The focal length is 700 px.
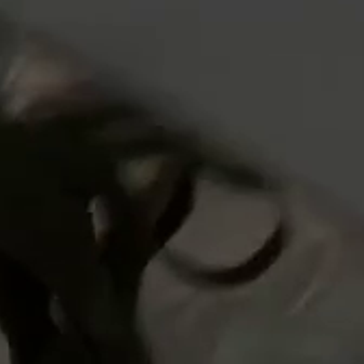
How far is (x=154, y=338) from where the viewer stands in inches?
10.91

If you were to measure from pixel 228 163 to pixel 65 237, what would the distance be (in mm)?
63

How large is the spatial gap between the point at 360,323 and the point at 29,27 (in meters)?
0.192

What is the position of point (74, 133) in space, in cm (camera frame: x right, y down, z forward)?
(-3.5, -1.6, 22.5)

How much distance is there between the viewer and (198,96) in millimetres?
239

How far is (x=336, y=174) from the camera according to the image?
27.4 centimetres

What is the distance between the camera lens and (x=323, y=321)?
1.003 feet

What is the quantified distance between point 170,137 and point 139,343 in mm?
86

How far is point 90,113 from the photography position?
0.737 ft

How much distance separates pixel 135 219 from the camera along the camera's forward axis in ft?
0.802

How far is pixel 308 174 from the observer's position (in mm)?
269

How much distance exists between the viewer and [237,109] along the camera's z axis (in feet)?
0.808

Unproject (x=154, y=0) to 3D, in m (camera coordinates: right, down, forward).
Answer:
(-0.009, -0.054, 0.219)

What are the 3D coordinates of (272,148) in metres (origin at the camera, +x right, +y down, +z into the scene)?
(0.030, -0.011, 0.258)

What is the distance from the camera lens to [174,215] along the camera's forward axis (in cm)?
25.2
